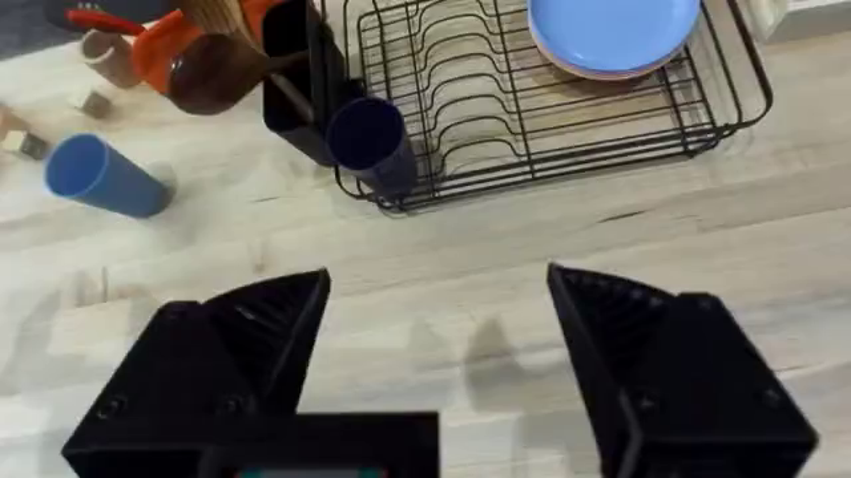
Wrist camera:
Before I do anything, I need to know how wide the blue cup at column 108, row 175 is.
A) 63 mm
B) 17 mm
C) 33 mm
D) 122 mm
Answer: A
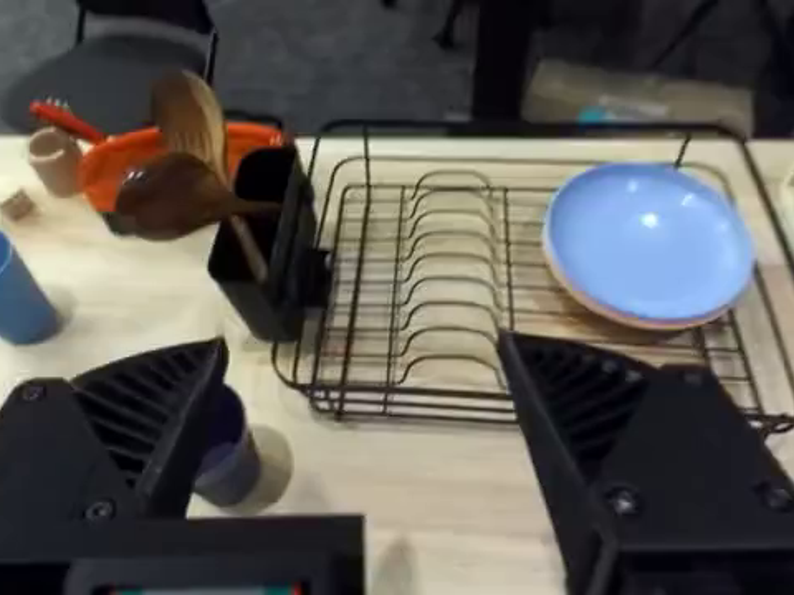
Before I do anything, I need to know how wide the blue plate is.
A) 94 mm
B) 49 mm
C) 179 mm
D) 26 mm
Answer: C
